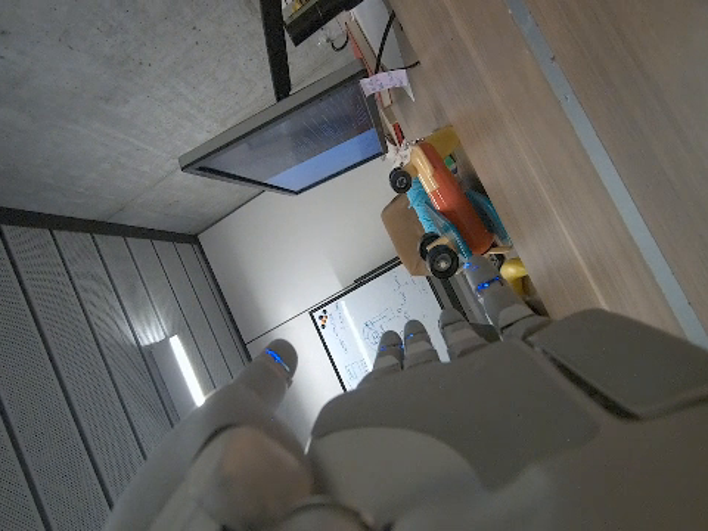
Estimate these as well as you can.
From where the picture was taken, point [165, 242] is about 86.6in away.
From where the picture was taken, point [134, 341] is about 63.9in away.
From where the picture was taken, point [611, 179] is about 9.1in away.
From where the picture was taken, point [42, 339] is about 49.2in away.
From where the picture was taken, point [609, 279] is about 11.3in away.
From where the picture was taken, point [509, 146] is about 14.0in away.
